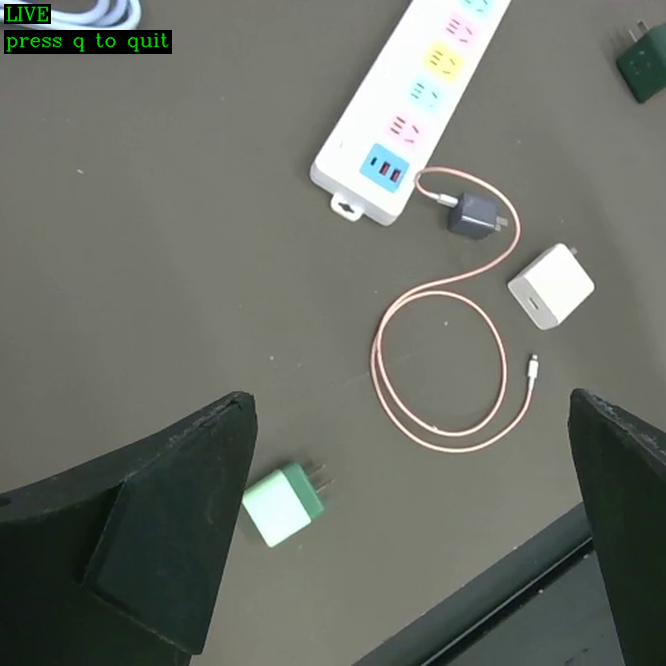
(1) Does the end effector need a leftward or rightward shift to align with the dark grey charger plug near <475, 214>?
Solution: right
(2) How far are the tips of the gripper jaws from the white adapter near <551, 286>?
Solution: 13.9 inches
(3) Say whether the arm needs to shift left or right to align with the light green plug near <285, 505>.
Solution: left
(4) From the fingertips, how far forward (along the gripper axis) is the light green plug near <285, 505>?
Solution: 2.5 inches
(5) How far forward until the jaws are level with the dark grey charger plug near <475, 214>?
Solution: 11.6 inches
